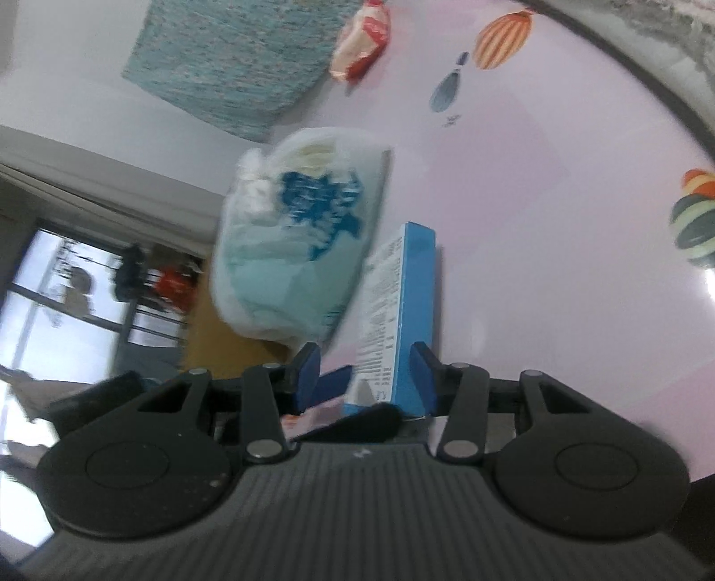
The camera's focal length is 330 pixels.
Comparing how far the plastic bag at <304, 242> and point <607, 157> are from the camera, the nearer is point <607, 157>.
Judging by eye, point <528, 52> is 164 mm from the camera.
Checking point <241, 311> against point <188, 168>, the one with less depth is point <241, 311>.
From point <607, 157> to the plastic bag at <304, 242> it is 195 mm.
